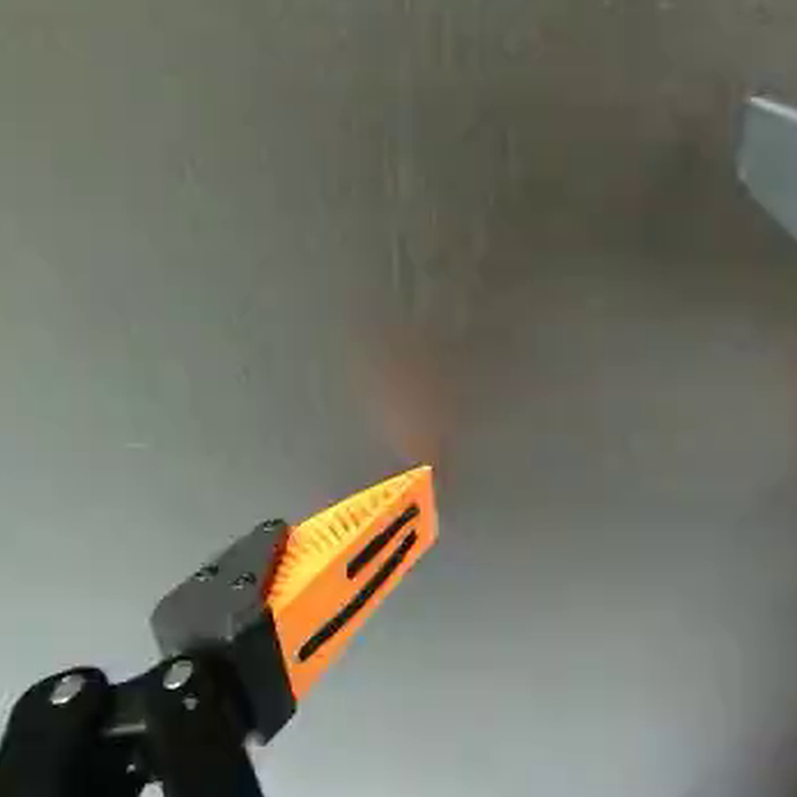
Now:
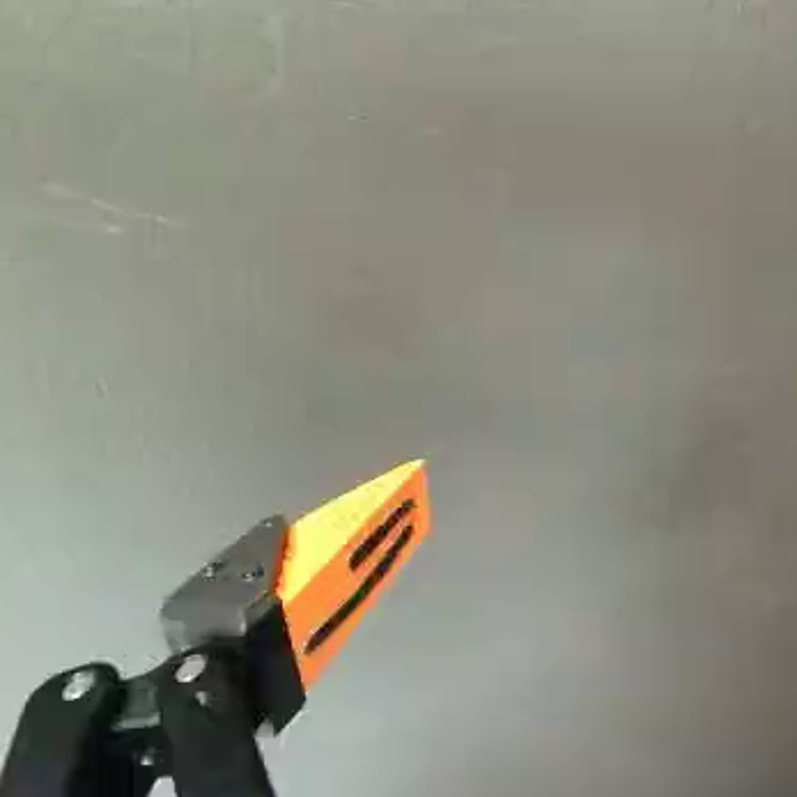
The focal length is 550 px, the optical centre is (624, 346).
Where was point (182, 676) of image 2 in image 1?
on the gripper
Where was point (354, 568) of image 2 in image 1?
on the gripper
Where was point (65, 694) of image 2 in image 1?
on the gripper
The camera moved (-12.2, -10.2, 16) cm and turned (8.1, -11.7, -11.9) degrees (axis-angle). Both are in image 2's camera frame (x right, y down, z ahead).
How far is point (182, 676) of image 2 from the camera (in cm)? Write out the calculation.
Same point in image 1: it moves with the camera, so can't triangulate
Depth by eye ≈ 9.9 cm
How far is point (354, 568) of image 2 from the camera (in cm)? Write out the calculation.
Same point in image 1: it moves with the camera, so can't triangulate
Depth by eye ≈ 14.3 cm
